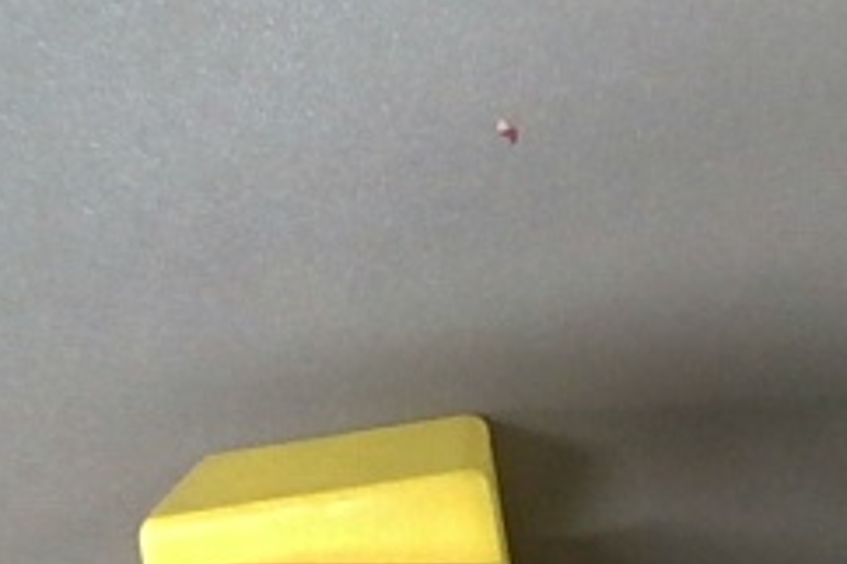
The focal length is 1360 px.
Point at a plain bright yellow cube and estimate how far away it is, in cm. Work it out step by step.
Pixel: (383, 495)
Edge pixels: (142, 530), (496, 491)
Size in pixels = √((496 − 142)² + (530 − 491)²) = 356 px
Actual size ≈ 5.0 cm
Distance = focal length × actual size ÷ size in pixels = 1360 × 5.0 ÷ 356 = 19.1 cm
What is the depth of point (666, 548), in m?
0.233
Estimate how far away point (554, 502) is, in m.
0.232
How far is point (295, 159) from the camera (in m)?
0.222
